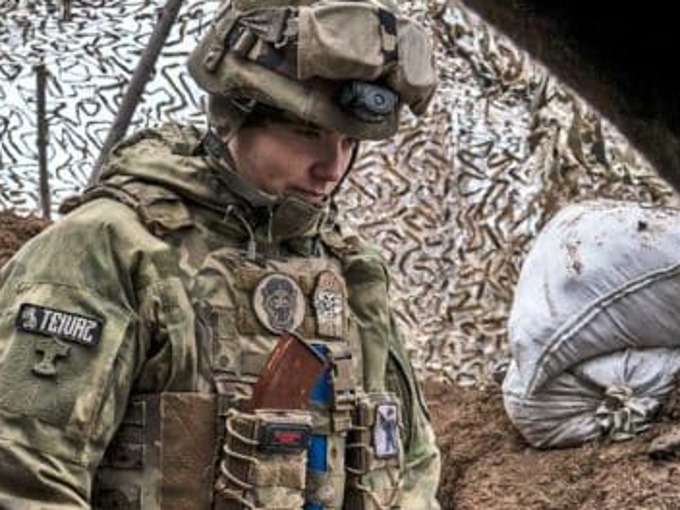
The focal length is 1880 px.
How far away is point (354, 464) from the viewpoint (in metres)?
3.12

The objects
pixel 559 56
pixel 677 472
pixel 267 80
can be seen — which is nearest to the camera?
pixel 559 56

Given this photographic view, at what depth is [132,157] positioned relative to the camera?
305cm

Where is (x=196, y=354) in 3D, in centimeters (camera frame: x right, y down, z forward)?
(-22, 15, 293)

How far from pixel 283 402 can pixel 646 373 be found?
3.44 m

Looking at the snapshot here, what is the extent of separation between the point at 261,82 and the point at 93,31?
3.82 m

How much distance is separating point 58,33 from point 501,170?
1.65m

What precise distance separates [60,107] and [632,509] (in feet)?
7.99

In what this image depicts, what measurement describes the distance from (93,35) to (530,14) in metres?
5.62

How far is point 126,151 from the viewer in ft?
10.2

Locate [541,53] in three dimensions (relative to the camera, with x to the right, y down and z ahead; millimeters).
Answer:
(131, -131, 1216)

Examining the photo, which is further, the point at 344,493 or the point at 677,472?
the point at 677,472

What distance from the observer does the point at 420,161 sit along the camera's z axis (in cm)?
681

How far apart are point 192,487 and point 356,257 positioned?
1.66ft

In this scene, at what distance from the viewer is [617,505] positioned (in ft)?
19.1

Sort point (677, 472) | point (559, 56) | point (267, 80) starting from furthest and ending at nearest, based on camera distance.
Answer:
point (677, 472) → point (267, 80) → point (559, 56)

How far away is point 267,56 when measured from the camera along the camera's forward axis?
3.02m

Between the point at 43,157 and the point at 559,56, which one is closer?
the point at 559,56

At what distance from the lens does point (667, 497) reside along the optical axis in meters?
5.73

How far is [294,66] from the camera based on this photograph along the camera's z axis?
2.98 m

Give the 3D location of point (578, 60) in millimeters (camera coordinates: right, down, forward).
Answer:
(151, -123, 1191)

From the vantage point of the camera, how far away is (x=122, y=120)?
6.40 metres

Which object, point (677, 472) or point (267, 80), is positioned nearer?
point (267, 80)
